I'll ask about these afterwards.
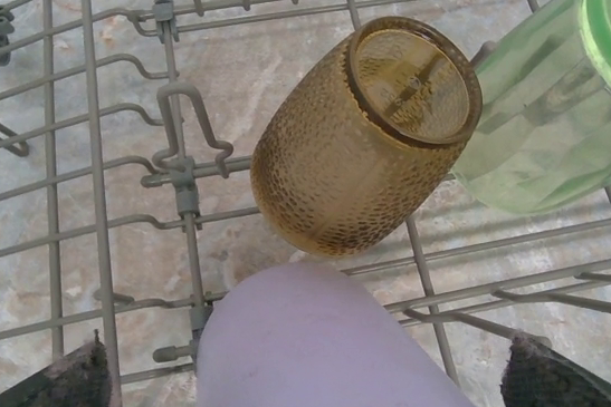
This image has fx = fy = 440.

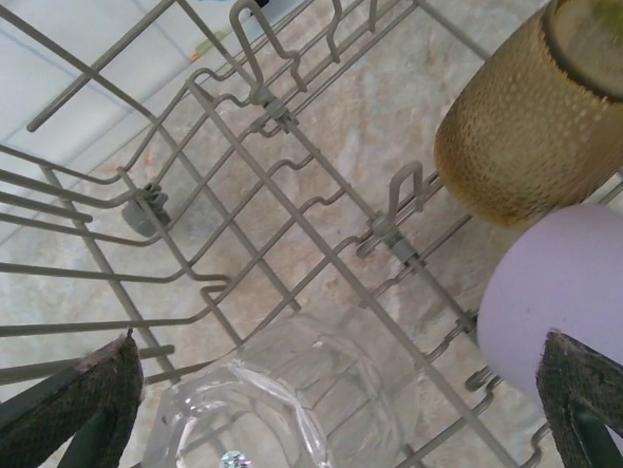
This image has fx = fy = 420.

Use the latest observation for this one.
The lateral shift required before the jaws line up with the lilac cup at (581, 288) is 0.084 m to the right.
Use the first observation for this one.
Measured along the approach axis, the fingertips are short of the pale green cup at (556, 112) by 0.086 m.
